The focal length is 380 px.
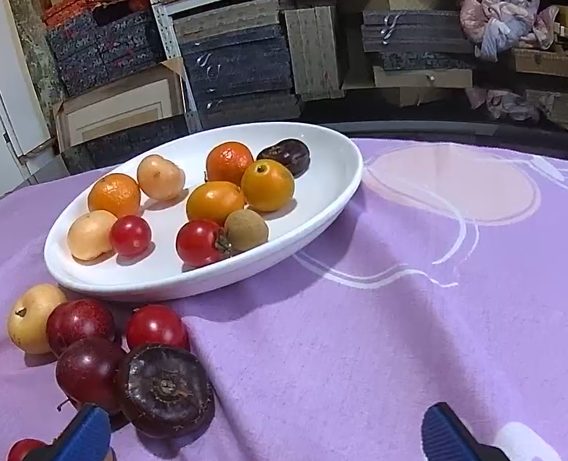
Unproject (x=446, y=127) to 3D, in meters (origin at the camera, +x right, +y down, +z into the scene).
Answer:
(0.581, -0.391, 1.261)

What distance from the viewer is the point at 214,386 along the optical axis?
0.536 ft

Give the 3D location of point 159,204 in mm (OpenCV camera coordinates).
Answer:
(-114, -26, 339)

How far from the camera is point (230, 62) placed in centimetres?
134.1

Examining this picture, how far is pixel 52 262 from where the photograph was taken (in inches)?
9.41

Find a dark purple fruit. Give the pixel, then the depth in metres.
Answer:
(164, 390), 0.144 metres

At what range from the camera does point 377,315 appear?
0.191m

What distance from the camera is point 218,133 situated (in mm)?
400

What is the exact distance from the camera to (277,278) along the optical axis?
23.0 centimetres

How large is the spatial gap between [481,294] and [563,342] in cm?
5.6

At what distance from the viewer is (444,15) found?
1076 millimetres

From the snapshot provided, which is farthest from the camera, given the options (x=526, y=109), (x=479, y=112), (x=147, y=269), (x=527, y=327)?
(x=479, y=112)

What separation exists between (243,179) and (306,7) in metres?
1.264

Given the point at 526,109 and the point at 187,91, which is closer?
the point at 526,109

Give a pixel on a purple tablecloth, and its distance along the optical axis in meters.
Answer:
(457,327), 0.161 meters

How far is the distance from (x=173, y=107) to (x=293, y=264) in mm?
1289

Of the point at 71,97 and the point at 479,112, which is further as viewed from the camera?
the point at 71,97

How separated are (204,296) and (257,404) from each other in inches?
3.31

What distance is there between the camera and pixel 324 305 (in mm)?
205
